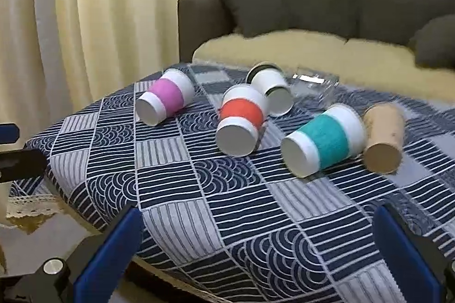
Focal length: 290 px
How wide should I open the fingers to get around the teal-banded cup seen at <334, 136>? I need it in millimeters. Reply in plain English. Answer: The teal-banded cup seen at <334, 136> has a width of 59 mm.
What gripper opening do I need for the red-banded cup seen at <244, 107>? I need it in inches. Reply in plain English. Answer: The red-banded cup seen at <244, 107> is approximately 2.3 in in width.
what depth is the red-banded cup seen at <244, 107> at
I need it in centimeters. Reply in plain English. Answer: The distance between the lens and the red-banded cup seen at <244, 107> is 38.3 cm.
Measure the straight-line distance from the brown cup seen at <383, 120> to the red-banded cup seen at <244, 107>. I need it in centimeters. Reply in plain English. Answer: The segment joining the brown cup seen at <383, 120> and the red-banded cup seen at <244, 107> has a length of 19.0 cm.
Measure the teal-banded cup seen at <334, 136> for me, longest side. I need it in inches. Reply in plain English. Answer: In real life, the teal-banded cup seen at <334, 136> is about 4.4 in long.
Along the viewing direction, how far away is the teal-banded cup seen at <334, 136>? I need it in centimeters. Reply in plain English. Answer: The camera sees the teal-banded cup seen at <334, 136> at a depth of 32.9 cm.
